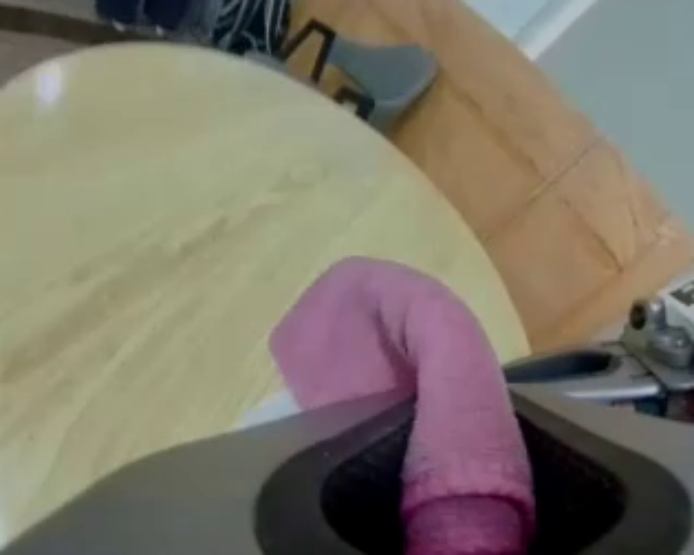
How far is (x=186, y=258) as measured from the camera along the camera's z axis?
0.241 metres

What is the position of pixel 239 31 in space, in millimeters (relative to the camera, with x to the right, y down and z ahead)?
(-559, -1055, 1295)

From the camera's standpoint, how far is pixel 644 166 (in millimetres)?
708

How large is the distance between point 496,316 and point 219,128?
39.7 centimetres

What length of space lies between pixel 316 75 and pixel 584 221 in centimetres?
111.9

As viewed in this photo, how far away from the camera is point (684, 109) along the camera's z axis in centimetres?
57.1

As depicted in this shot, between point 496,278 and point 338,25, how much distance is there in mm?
1418

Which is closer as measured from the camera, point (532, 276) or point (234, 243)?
point (234, 243)

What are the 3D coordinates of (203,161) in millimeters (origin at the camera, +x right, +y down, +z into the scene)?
(-131, -96, 290)

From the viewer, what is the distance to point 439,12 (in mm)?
918

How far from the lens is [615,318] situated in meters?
0.684

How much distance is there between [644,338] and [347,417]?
198 mm

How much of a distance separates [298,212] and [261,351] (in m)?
0.141

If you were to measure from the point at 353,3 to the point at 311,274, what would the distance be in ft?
4.896

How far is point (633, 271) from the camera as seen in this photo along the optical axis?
63.9 centimetres

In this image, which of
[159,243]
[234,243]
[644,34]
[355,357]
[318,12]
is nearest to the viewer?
[355,357]

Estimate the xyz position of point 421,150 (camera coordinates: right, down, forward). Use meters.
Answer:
(0.239, -0.429, 1.052)

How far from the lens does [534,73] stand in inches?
28.81

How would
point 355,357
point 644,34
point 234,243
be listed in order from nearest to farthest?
1. point 355,357
2. point 234,243
3. point 644,34

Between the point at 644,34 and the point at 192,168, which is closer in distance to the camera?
the point at 192,168

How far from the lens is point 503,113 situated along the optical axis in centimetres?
82.4

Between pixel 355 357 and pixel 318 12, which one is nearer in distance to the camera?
pixel 355 357

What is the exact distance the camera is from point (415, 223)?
0.428m
